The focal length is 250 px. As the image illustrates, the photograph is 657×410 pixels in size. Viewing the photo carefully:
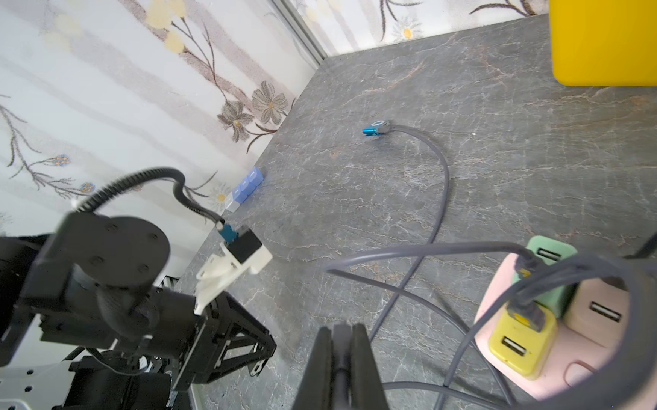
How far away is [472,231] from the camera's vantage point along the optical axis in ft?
0.884

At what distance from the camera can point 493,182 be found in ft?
0.913

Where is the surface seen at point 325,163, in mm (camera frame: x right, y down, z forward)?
(-3, -77, 495)

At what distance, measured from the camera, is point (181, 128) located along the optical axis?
636mm

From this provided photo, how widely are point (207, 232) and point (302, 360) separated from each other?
20.73 inches

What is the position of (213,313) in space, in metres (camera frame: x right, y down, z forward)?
(-0.116, 0.103, 0.267)

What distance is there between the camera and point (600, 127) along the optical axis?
0.236 metres

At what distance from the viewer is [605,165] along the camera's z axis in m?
0.222

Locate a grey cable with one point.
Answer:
(635, 312)

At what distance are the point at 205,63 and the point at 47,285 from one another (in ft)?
1.921

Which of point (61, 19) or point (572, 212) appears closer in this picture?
point (572, 212)

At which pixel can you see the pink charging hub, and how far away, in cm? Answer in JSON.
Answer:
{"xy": [566, 353], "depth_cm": 16.8}

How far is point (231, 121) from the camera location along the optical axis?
2.298 ft

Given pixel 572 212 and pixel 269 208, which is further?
pixel 269 208

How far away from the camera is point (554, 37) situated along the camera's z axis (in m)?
0.245

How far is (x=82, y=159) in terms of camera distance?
21.57 inches

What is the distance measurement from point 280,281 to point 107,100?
1.691ft

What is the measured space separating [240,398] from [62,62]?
645 millimetres

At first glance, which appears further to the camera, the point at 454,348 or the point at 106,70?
the point at 106,70
